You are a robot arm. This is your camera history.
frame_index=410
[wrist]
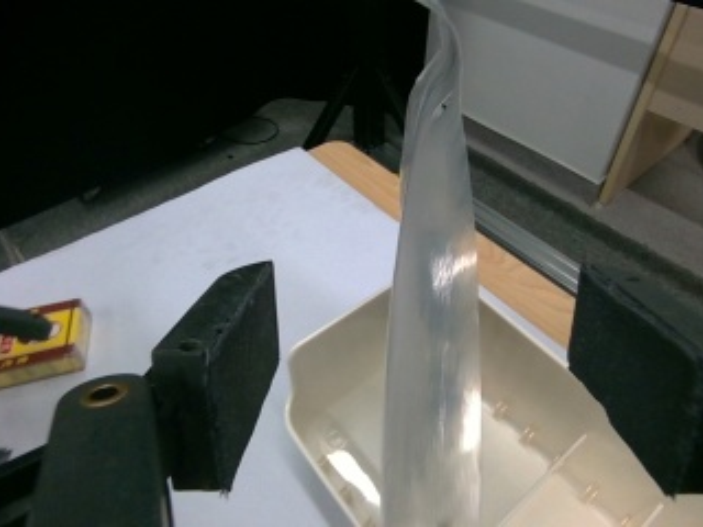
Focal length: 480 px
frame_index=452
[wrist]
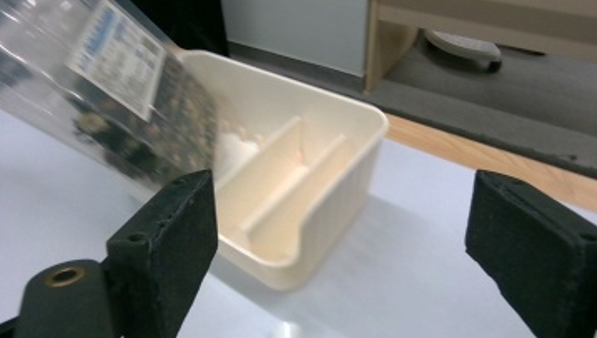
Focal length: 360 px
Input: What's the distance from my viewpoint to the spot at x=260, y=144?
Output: Approx. 389 mm.
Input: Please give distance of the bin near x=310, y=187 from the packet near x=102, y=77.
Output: Approx. 165 mm.
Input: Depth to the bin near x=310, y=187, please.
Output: Approx. 285 mm.
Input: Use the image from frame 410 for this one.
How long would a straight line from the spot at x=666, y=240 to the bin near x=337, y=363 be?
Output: Approx. 1338 mm.
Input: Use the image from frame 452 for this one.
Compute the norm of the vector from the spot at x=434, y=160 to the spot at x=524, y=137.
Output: Approx. 1180 mm.
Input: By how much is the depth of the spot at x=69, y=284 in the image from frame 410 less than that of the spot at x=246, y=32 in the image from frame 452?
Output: 1276 mm.
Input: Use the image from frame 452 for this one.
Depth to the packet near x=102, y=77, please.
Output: Approx. 247 mm.
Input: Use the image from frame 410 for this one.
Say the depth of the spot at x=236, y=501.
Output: Approx. 318 mm.
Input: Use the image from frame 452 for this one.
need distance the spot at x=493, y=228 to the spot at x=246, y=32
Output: Approx. 1807 mm.
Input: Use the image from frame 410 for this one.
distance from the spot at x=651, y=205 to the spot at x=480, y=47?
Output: Approx. 719 mm.
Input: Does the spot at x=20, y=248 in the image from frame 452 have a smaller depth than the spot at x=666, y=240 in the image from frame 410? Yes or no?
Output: Yes.
